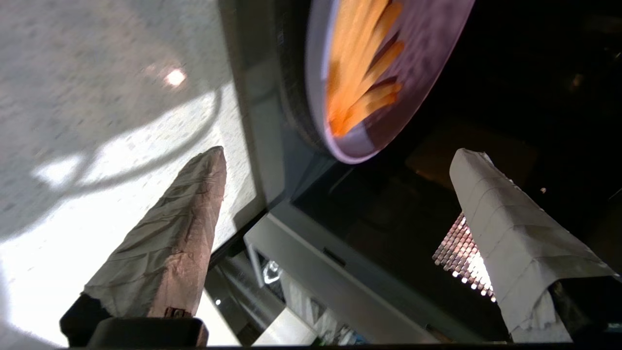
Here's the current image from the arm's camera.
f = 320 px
In this picture, how far from the camera is the surface at (336, 128)? Use a full sentence. -> The surface at (336, 128) lies at roughly 19.5 cm from the camera.
In this picture, how far from the camera is the surface at (425, 50)? Use a full sentence. -> The surface at (425, 50) lies at roughly 26.4 cm from the camera.
In this picture, how far from the camera is the plate @ (427, 49)? Use a full sentence. -> The plate @ (427, 49) lies at roughly 26.4 cm from the camera.
In this picture, how far from the camera is the surface at (78, 172)? Use a full sentence. -> The surface at (78, 172) lies at roughly 17.3 cm from the camera.
In this picture, how far from the camera is the surface at (422, 90)? Use a full sentence. -> The surface at (422, 90) lies at roughly 27.1 cm from the camera.
In this picture, how far from the camera is the surface at (148, 67)? Use a full sentence. -> The surface at (148, 67) lies at roughly 17.4 cm from the camera.
